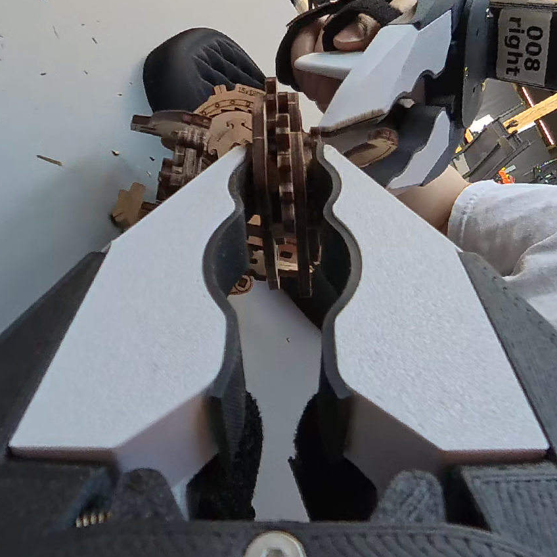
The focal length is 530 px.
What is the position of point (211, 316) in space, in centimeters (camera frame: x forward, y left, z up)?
(8.4, 1.0, -0.5)

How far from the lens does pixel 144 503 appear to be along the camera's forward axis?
6.3 cm

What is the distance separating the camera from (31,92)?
0.545 ft

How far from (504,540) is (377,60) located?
173 millimetres

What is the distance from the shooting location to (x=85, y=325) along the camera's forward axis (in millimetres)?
83

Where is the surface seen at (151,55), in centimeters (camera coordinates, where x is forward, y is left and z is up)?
(23.5, 5.9, 10.6)

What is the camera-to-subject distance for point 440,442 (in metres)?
0.07

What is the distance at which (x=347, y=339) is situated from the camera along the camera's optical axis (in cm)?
8.0

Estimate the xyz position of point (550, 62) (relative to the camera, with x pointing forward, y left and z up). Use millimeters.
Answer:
(258, -142, 114)

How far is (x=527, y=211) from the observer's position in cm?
41.0

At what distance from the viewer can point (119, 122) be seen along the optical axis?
202 millimetres

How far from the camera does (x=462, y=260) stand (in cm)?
9.3

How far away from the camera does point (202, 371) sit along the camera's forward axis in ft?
0.25
